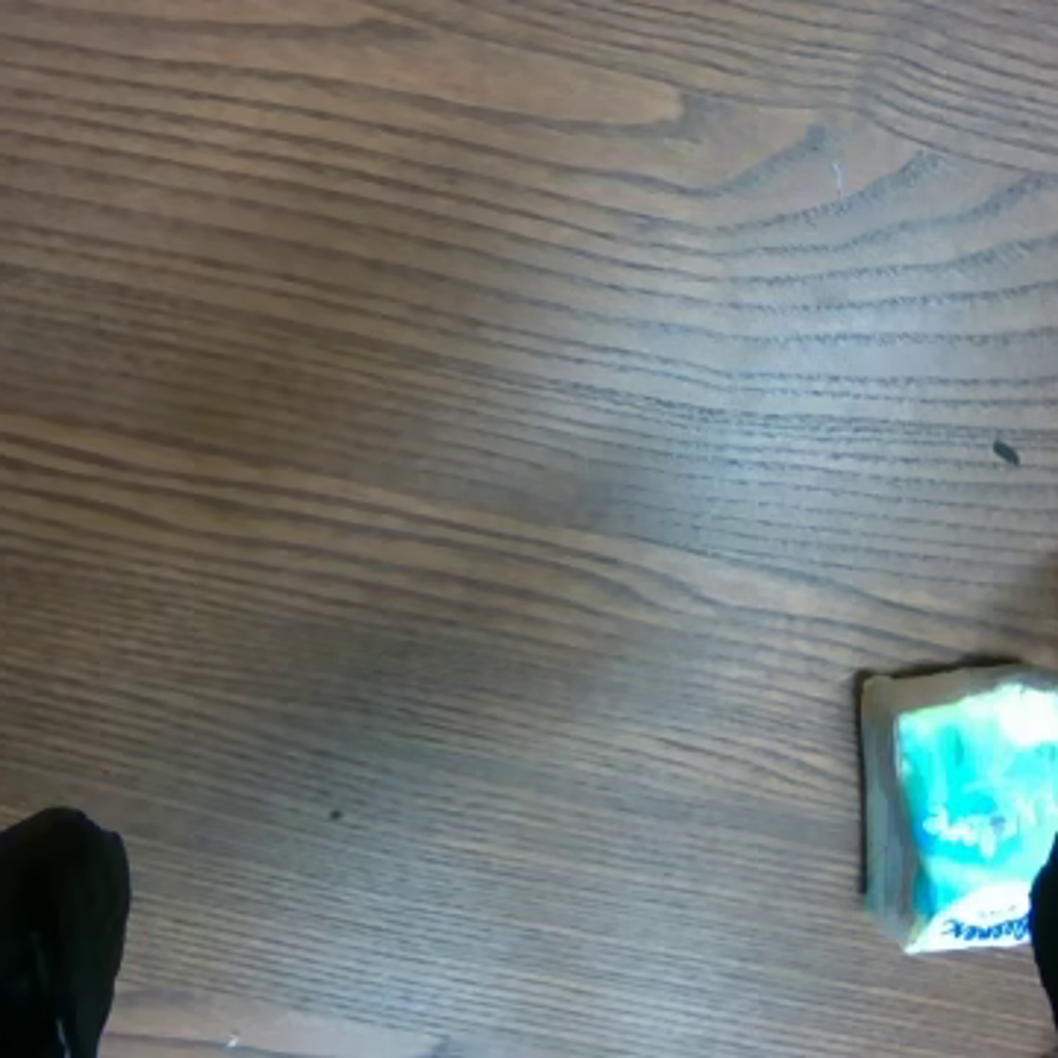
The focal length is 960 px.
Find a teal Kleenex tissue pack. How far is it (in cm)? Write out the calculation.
Location: (965, 730)
Edges: (963, 671), (963, 947)
Size in pixels = 947 - 671 = 276 px
Real size: about 7.5 cm
Depth = focal length * real size / size in pixels = 960 * 7.5 / 276 = 26.1 cm
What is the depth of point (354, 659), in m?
0.273
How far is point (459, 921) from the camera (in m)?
0.285
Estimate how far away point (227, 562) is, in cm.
26.8
